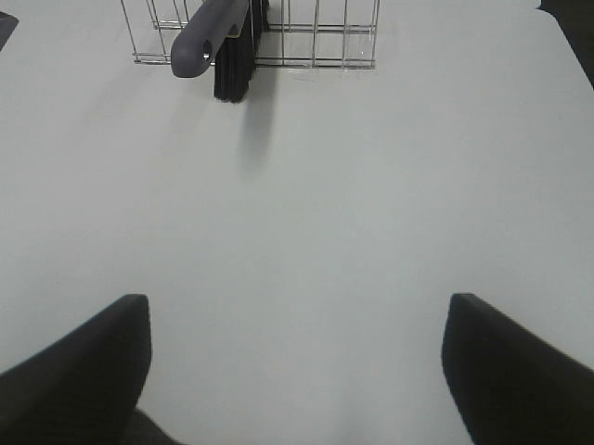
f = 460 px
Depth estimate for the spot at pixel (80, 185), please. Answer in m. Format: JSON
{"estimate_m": 0.453}
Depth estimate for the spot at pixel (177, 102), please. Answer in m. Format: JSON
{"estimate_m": 0.534}
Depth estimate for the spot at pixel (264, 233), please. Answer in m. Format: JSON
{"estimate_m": 0.421}
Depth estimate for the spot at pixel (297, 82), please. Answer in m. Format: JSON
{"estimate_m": 0.559}
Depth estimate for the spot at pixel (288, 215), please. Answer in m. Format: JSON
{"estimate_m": 0.433}
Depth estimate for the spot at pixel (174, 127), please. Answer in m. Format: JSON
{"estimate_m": 0.508}
